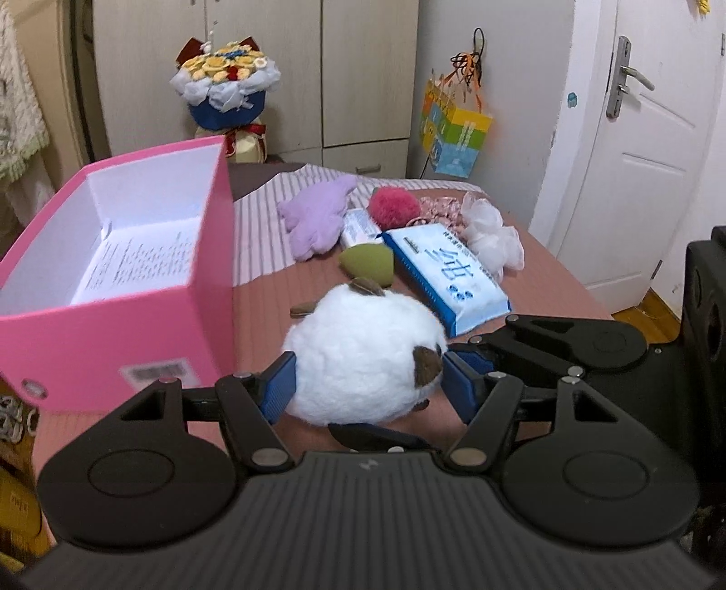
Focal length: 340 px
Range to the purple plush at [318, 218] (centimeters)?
34.3cm or so.
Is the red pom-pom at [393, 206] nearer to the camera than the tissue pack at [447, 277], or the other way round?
The tissue pack is closest.
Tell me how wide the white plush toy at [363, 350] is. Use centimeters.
6.8cm, roughly.
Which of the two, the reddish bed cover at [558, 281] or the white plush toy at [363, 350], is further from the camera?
Farther: the reddish bed cover
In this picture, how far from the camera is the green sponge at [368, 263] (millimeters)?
The camera is 303mm from the green sponge at [368, 263].
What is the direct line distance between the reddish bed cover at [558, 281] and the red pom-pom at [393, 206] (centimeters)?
Just about 20.7cm.
